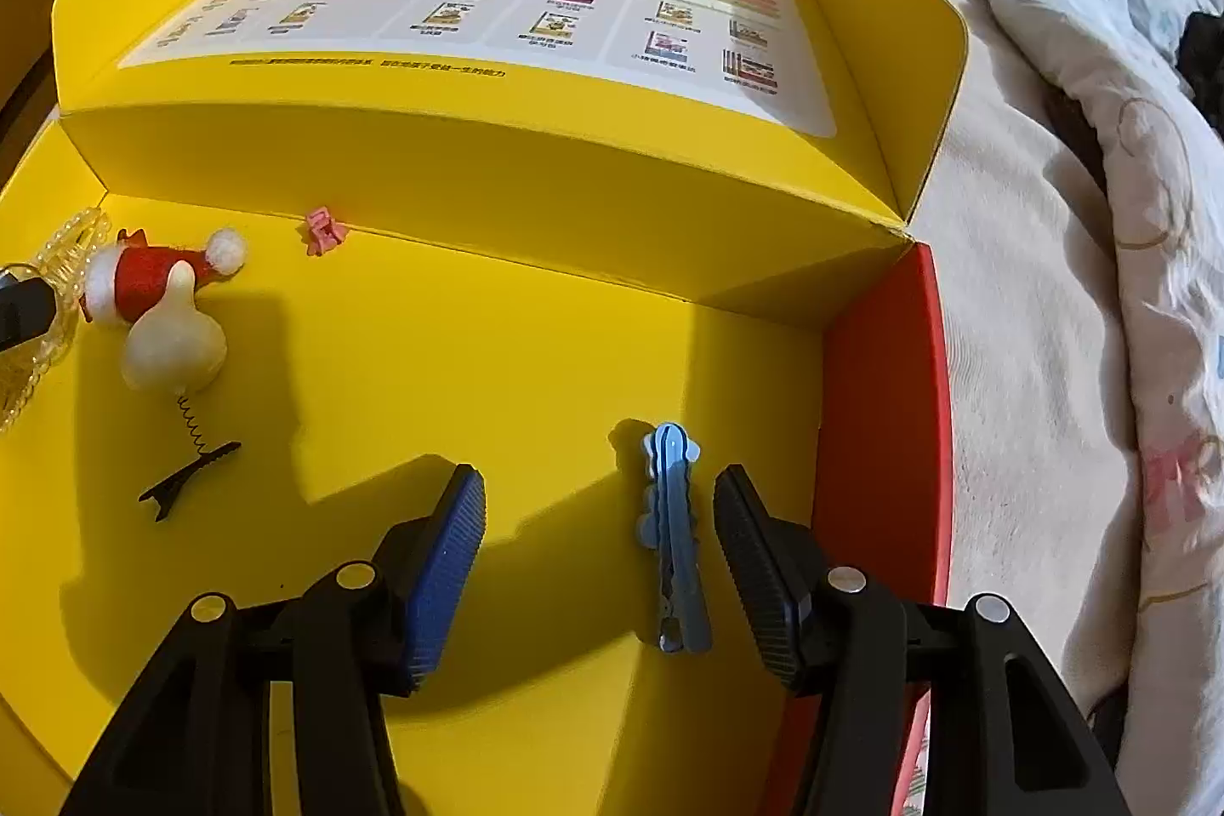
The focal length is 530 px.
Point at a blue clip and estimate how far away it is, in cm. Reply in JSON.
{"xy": [673, 540], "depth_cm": 11.6}
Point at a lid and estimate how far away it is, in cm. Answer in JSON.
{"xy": [475, 4], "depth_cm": 14.9}
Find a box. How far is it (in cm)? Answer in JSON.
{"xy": [518, 310], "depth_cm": 15.1}
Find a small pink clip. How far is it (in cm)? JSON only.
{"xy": [322, 230], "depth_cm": 14.9}
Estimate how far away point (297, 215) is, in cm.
15.7
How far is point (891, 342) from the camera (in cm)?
11.7
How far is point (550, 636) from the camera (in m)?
0.114
